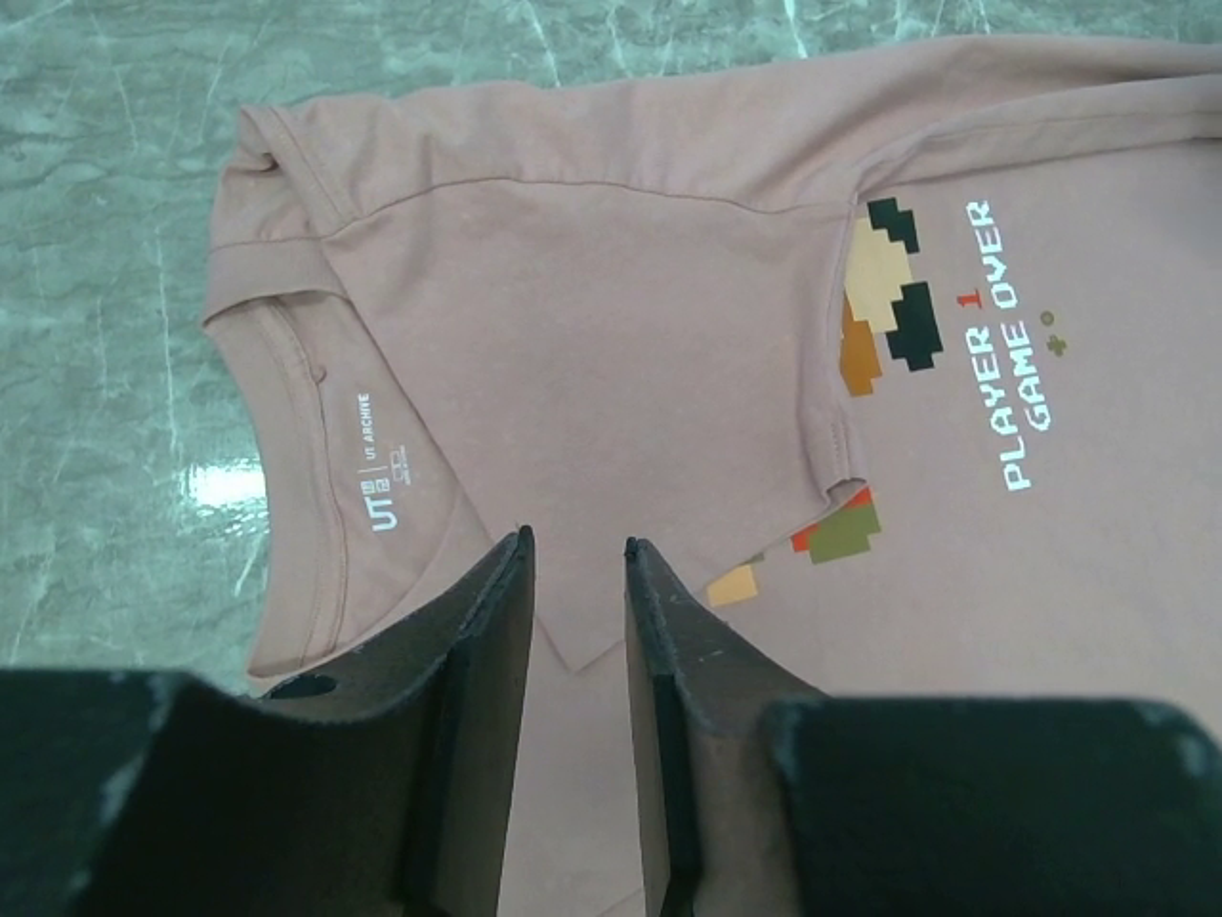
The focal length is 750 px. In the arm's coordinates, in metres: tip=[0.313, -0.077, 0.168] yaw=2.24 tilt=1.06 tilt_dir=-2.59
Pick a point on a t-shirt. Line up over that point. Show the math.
T-shirt: at (854, 329)
Where the gripper would land: (513, 571)
Error right in the picture ≈ 0.151 m
Error up in the picture ≈ 0.112 m
Picture right, in the arm's axes = (cos(yaw), sin(yaw)) = (cos(2.24), sin(2.24)) = (-0.620, 0.784)
Picture up, in the arm's axes = (-sin(yaw), cos(yaw)) = (-0.784, -0.620)
Move = error right × picture right + error up × picture up = 0.151 × (-0.620, 0.784) + 0.112 × (-0.784, -0.620) = (-0.181, 0.049) m
Target = tip + move = (0.313, -0.077) + (-0.181, 0.049) = (0.132, -0.028) m
Length of the move = √((-0.181)² + 0.049²) = 0.188 m
Already lined up (within 0.02 m)? 0.188 ≥ 0.02, so no
